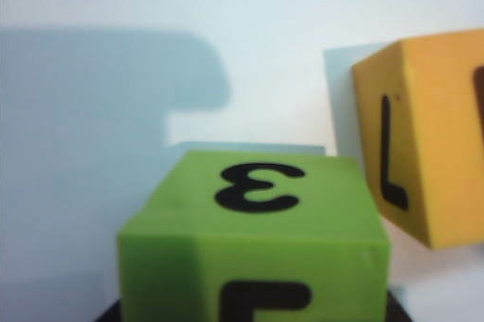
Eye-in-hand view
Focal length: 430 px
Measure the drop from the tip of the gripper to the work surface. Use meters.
0.051m
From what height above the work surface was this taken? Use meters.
0.148m
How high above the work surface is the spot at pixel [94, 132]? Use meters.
0.000m
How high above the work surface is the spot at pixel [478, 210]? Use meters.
0.050m
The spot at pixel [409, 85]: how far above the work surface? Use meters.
0.049m
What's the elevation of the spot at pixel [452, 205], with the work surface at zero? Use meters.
0.050m
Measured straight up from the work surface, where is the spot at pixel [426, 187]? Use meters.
0.050m
